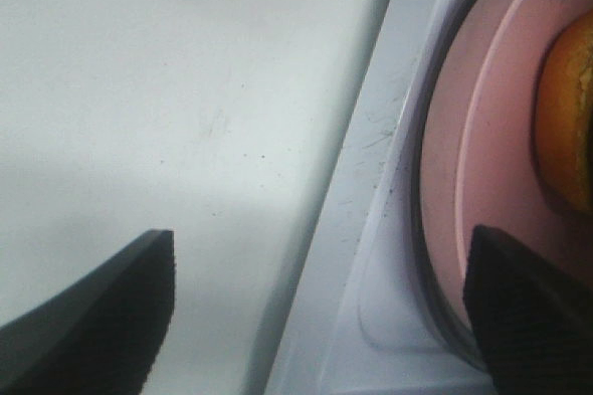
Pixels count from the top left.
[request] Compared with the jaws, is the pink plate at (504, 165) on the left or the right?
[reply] right
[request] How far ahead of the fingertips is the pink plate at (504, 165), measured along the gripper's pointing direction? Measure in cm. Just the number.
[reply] 11.2
